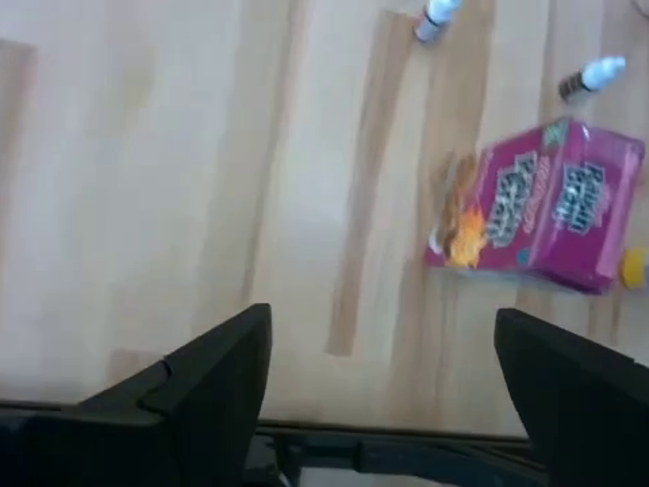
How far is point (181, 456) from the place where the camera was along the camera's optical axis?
0.06m

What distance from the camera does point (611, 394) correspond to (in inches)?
2.55

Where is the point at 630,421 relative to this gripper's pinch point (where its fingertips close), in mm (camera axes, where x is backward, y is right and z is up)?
(48, 29, -6)

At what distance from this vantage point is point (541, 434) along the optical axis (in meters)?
0.09

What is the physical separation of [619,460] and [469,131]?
249 millimetres

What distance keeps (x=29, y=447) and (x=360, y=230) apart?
0.24 metres

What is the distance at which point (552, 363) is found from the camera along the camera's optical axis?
8.0 cm

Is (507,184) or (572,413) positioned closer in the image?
(572,413)

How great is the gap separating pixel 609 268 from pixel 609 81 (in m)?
0.20

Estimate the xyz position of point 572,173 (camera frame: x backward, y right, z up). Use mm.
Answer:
(-169, 99, 28)

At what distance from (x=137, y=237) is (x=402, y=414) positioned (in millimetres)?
200

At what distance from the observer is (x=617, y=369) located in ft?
0.23

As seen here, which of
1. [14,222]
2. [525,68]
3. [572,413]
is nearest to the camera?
[572,413]

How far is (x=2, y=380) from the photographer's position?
0.812ft

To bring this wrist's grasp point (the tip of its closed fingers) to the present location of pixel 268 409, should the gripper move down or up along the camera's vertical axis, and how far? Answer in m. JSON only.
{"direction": "down", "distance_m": 0.083}

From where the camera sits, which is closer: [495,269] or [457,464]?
[495,269]

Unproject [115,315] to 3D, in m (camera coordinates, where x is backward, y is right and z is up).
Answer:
(-0.255, -0.119, -0.041)

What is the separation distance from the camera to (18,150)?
24.1 centimetres

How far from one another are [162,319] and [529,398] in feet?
0.72

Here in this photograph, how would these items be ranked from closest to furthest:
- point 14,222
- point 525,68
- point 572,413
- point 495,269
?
point 572,413, point 495,269, point 14,222, point 525,68

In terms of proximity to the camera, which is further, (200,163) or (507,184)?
(200,163)

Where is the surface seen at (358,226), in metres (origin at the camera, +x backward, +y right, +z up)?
(-0.275, 0.022, 0.011)

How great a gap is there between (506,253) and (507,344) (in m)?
0.11

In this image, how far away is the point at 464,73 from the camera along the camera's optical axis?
0.28 metres

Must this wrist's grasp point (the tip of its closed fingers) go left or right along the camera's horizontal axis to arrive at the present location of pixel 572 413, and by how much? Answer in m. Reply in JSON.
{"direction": "right", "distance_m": 0.028}

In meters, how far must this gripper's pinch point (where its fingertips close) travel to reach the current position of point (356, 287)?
0.17

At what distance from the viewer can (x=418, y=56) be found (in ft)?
0.90
